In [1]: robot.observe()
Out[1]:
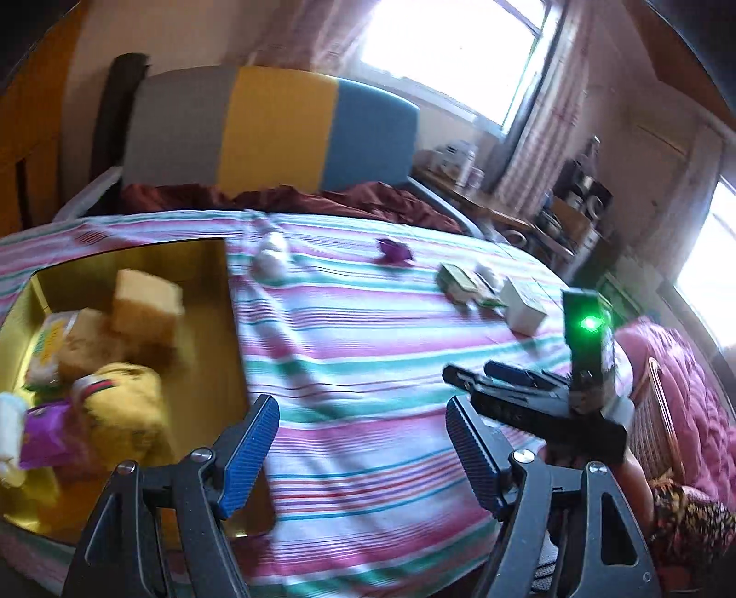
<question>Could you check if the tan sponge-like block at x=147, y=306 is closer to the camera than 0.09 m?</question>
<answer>No.</answer>
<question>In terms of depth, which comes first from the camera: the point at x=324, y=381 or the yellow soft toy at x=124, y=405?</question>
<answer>yellow soft toy at x=124, y=405</answer>
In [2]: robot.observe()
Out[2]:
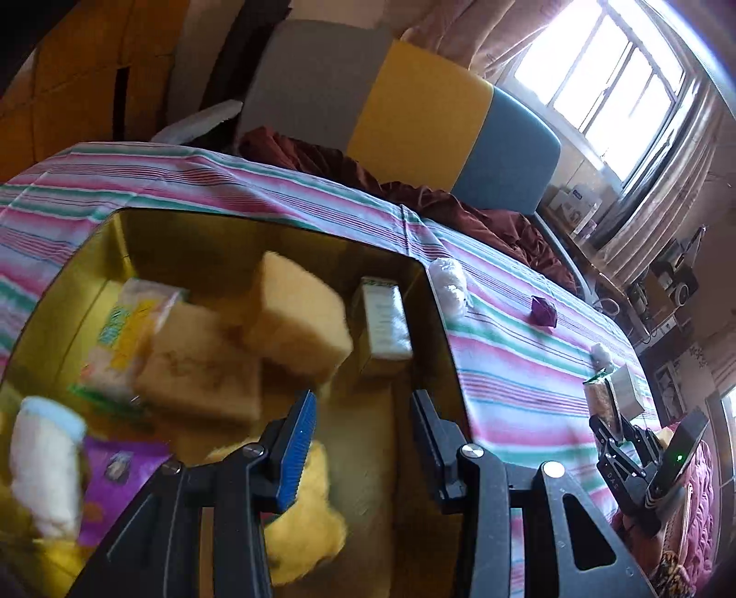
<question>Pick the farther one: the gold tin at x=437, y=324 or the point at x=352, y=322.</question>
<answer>point at x=352, y=322</answer>
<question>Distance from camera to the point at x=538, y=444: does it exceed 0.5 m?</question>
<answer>No.</answer>
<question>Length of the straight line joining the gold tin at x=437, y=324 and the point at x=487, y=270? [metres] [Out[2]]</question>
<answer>0.256</answer>
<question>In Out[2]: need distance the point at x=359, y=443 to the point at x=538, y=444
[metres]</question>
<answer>0.188</answer>
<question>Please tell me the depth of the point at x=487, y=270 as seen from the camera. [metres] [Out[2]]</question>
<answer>0.391</answer>
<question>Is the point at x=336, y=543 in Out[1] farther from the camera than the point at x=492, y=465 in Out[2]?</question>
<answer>Yes.</answer>
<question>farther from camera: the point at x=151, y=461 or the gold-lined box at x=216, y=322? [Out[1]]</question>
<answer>gold-lined box at x=216, y=322</answer>
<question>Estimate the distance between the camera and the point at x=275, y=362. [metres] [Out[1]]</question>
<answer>0.239</answer>
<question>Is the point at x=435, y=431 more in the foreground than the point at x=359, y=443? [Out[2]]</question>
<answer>Yes.</answer>
